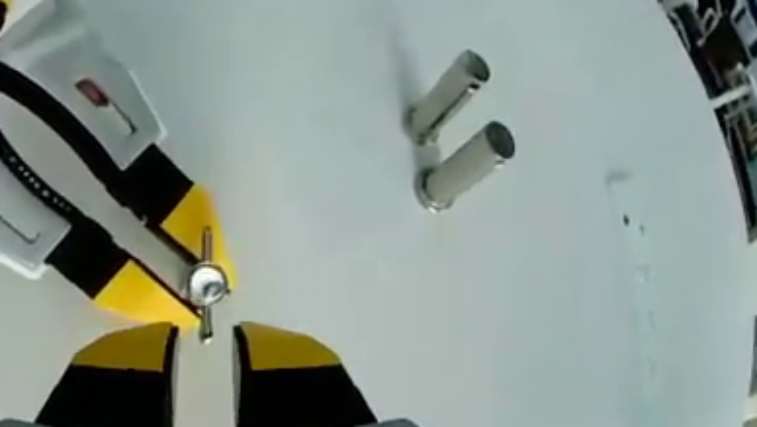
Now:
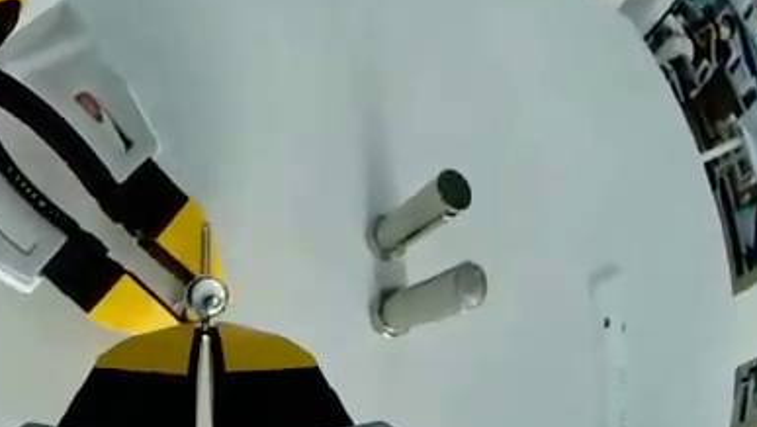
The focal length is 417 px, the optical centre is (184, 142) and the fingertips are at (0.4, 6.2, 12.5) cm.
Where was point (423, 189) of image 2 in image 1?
[446, 73]
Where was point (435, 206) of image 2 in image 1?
[460, 83]
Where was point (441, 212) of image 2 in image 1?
[466, 86]
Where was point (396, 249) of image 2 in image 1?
[429, 134]
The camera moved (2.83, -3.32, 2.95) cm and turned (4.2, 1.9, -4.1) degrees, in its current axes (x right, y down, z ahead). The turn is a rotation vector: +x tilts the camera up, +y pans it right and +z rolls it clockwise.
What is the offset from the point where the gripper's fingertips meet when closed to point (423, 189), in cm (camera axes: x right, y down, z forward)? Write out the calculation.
Match in image 1: (446, 73)
Lens distortion: too large to triangulate
Estimated depth ≈ 16.1 cm
Right of the camera ≈ 10.5 cm
Down from the camera ≈ 2.1 cm
Offset = (right, down, depth) − fingertips = (10.5, 2.1, 16.1) − (0.4, 6.2, 12.5) = (10.1, -4.1, 3.6) cm
Between the fingers? no
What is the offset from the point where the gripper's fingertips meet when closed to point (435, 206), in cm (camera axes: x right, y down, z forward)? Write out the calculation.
Match in image 1: (460, 83)
Lens distortion: too large to triangulate
Estimated depth ≈ 15.0 cm
Right of the camera ≈ 10.5 cm
Down from the camera ≈ 2.7 cm
Offset = (right, down, depth) − fingertips = (10.5, 2.7, 15.0) − (0.4, 6.2, 12.5) = (10.1, -3.5, 2.5) cm
Between the fingers? no
